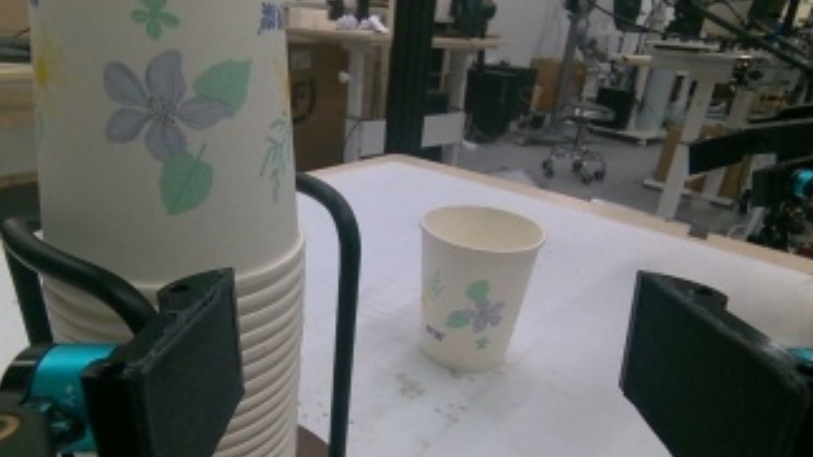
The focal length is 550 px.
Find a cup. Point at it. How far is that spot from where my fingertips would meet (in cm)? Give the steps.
Where the fingertips would meet: pixel (430, 333), depth ≈ 11.4 cm
Cup: pixel (463, 324), depth ≈ 30.2 cm
Ahead = object depth - fingertip depth = 30.2 - 11.4 = 18.8 cm
Right of the fingertips ≈ 3.4 cm
Down from the fingertips ≈ 0.7 cm
Total distance = √(ahead² + right² + down²) = √(18.8² + 3.4² + 0.7²) = 19.1 cm
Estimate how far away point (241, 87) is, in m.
0.121
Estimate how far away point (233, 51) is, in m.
0.118
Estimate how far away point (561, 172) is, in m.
3.348
